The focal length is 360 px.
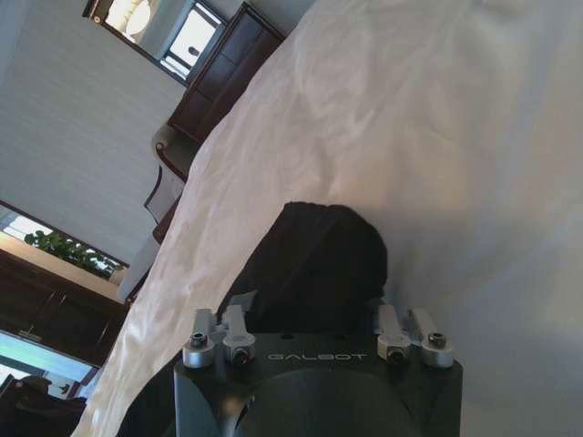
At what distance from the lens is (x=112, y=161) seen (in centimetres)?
373.8

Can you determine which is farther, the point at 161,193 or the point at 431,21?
the point at 161,193

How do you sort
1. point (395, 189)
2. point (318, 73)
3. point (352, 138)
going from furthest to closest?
point (318, 73), point (352, 138), point (395, 189)

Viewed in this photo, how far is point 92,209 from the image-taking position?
13.276 feet

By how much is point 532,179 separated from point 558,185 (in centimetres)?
1.2

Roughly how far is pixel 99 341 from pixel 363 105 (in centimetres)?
516.7

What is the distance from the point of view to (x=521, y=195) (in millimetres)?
168

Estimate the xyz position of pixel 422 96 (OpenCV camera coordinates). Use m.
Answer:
(0.098, -0.092, 0.259)

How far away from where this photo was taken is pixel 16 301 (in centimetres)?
423.5

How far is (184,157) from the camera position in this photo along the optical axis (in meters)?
3.19

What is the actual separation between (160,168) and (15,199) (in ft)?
5.70

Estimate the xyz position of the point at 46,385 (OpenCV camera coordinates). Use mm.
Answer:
(-2164, 1473, 3189)

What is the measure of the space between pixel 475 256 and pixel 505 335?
41mm

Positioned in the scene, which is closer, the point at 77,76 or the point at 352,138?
the point at 352,138

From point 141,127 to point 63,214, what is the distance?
59.01 inches

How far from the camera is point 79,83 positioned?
3.31m

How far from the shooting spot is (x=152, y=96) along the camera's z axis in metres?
3.40

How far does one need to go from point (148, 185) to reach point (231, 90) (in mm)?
1585

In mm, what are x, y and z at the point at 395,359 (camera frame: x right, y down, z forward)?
(36, 46, 119)

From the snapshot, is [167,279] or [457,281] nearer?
[457,281]

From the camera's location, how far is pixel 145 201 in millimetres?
3993

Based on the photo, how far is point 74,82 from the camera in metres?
3.30

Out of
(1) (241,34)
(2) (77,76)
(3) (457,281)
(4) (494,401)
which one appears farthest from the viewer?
(2) (77,76)
